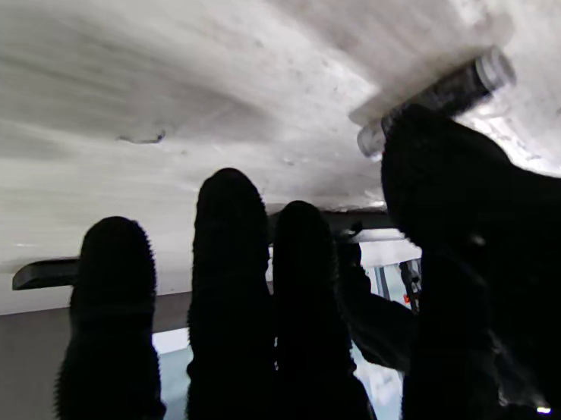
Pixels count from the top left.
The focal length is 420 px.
Of the spot at x=240, y=261 and the spot at x=546, y=151, the one farther from the camera is the spot at x=546, y=151.
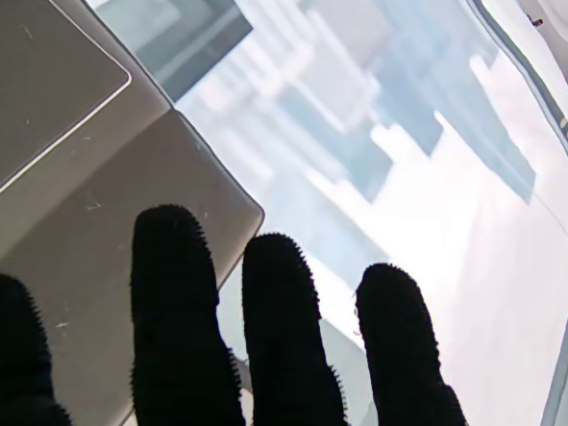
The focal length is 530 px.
Of the spot at x=556, y=172 and the spot at x=121, y=4, the one farther from the camera is the spot at x=556, y=172.
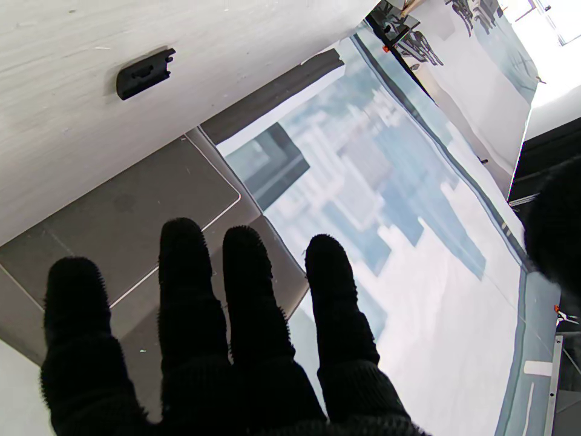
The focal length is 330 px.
Of the spot at x=354, y=231 and the spot at x=155, y=275, the one farther from the camera is the spot at x=354, y=231.
